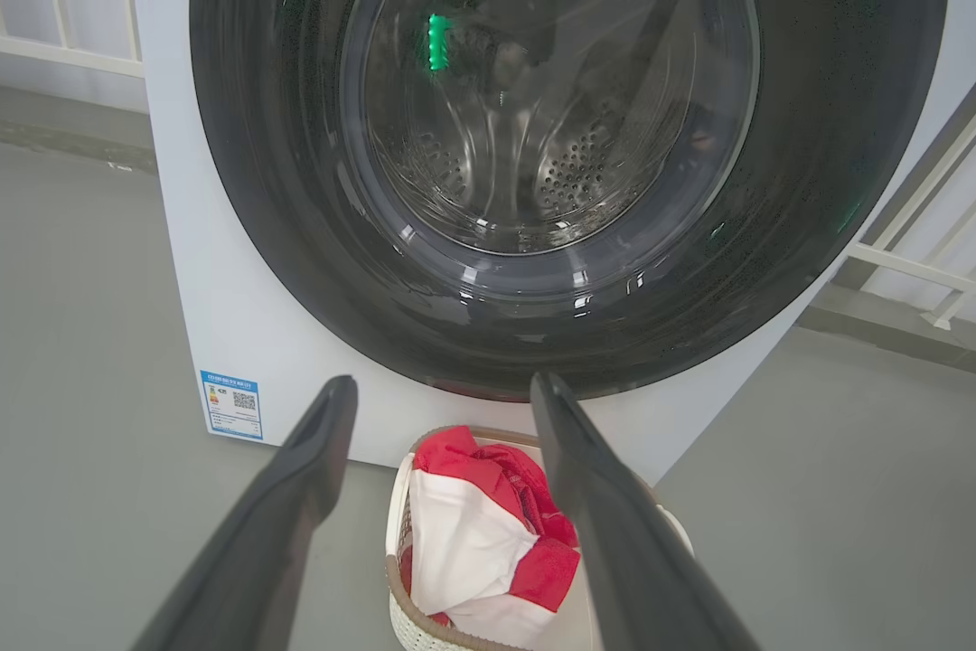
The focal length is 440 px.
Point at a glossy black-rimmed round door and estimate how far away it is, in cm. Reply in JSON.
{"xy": [497, 312], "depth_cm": 42.3}
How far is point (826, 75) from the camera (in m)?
0.276
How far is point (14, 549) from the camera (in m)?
0.402
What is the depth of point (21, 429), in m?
0.485
